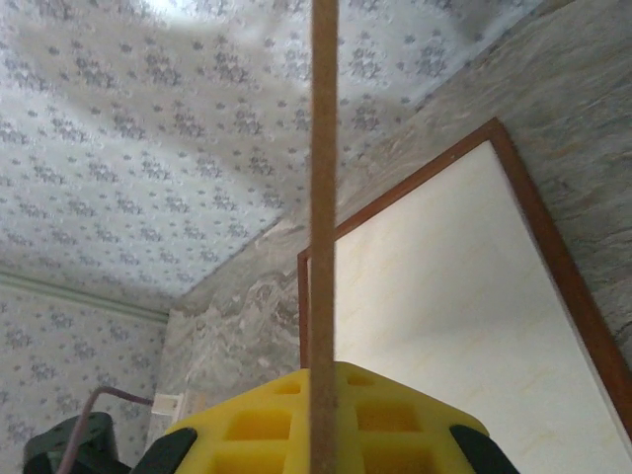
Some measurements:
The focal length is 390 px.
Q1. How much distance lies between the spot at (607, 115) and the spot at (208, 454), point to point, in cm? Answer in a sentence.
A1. The spot at (607, 115) and the spot at (208, 454) are 41.6 centimeters apart.

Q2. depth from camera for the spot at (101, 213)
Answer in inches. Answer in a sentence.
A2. The spot at (101, 213) has a depth from the camera of 27.9 inches.

